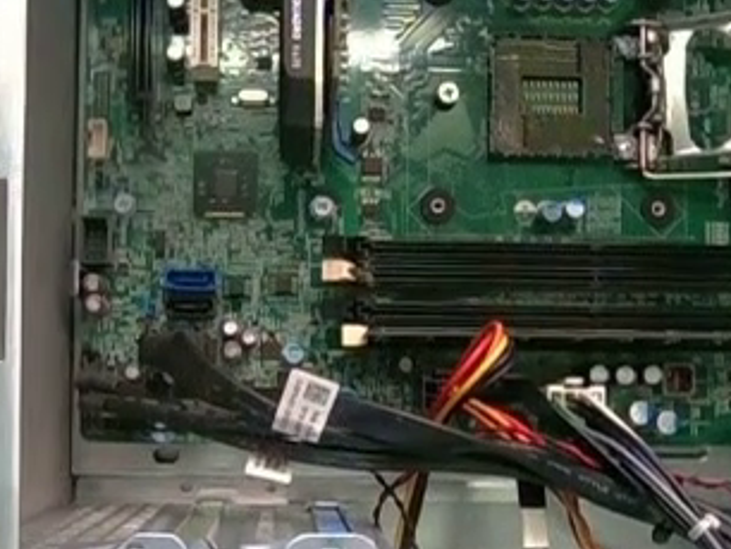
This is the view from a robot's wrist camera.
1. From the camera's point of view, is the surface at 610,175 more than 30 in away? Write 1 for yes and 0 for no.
0
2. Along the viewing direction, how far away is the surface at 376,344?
12.2 in.
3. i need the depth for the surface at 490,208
12.9 in.
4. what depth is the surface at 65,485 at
11.9 in.
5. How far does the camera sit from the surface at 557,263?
12.6 in.
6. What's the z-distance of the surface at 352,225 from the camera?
12.7 in.
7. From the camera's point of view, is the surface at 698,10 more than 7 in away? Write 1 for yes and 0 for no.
1
